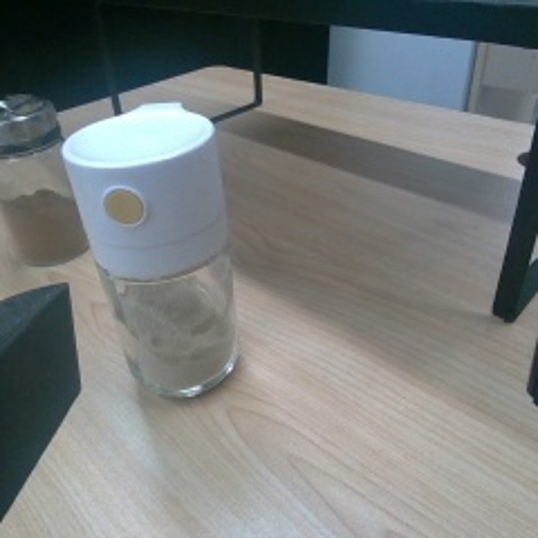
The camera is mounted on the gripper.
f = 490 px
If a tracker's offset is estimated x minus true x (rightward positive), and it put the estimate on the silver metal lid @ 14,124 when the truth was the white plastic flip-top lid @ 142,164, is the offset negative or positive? negative
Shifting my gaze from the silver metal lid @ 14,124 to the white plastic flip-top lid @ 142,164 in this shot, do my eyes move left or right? right
